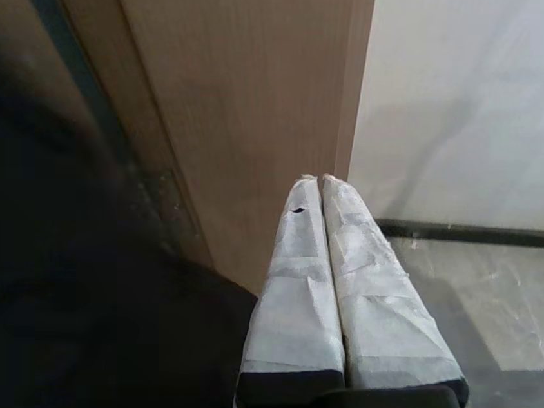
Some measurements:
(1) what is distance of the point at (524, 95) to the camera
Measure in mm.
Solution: 541 mm.
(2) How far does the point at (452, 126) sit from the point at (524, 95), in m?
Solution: It comes to 0.097 m.
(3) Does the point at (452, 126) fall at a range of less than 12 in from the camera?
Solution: No
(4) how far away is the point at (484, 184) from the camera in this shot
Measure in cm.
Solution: Depth: 69.8 cm.
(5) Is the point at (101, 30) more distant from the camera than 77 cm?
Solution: No
